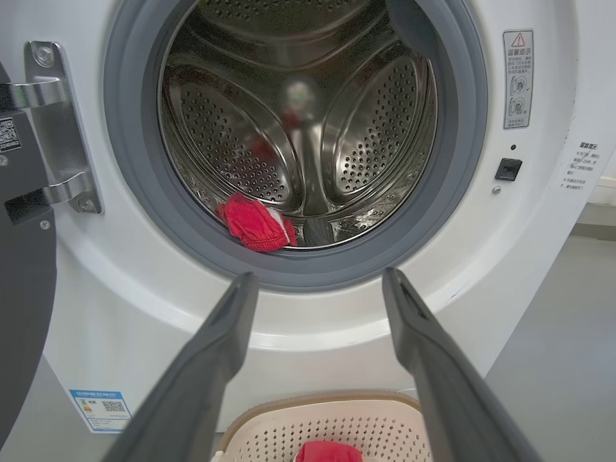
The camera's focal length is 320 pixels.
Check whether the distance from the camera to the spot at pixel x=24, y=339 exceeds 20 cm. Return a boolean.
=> True
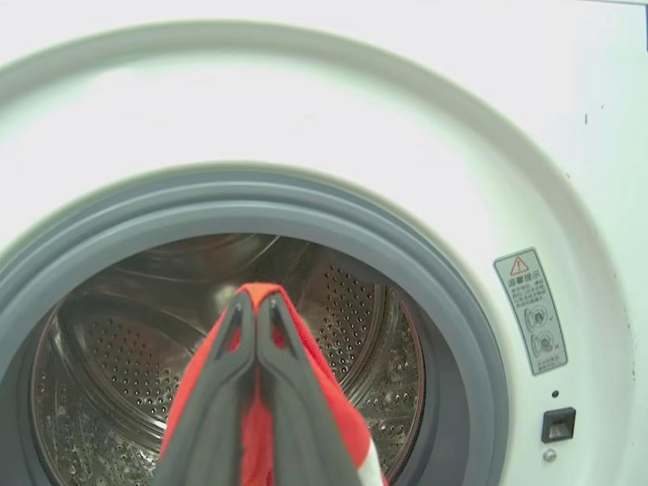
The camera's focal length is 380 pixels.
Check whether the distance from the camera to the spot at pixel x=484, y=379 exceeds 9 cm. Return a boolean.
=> True
